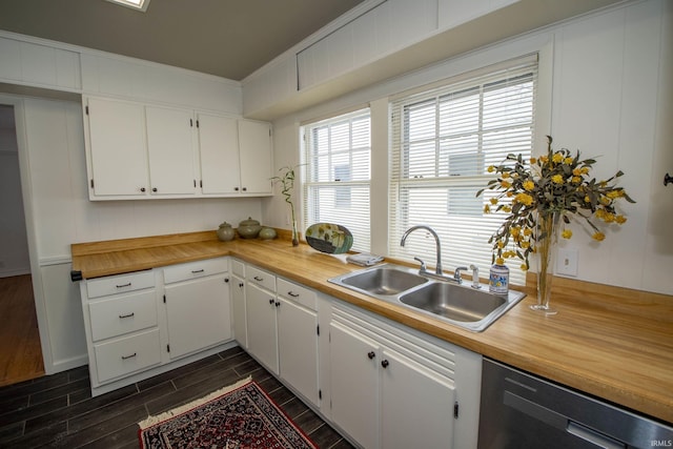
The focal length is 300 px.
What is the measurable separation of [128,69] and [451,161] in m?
2.64

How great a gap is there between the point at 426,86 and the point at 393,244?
41.2 inches

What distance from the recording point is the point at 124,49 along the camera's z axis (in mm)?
2350

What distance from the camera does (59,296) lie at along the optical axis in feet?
8.23

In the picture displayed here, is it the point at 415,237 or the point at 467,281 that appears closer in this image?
the point at 467,281

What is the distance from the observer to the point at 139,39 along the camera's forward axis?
86.1 inches

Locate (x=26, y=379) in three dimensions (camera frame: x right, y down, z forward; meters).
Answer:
(-2.43, 1.21, 2.39)

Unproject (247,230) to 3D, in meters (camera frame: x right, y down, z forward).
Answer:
(-0.92, 0.07, 3.17)

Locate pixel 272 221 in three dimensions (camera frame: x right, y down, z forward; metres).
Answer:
(-0.71, -0.04, 3.38)

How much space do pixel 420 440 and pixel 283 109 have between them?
2636mm

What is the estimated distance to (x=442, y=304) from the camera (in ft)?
5.63

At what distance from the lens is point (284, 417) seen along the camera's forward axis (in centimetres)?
193

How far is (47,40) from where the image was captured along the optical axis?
2.16m

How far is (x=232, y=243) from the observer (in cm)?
301

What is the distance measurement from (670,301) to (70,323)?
382 centimetres

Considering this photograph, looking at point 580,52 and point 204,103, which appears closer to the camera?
point 580,52

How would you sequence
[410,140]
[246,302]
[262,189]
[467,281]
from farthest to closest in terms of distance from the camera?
[262,189] → [246,302] → [410,140] → [467,281]

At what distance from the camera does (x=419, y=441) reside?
131cm

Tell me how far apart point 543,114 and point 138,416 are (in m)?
2.93

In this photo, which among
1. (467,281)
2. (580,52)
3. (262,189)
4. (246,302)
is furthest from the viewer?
(262,189)

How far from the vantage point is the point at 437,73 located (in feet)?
5.93

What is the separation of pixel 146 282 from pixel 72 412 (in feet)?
3.02
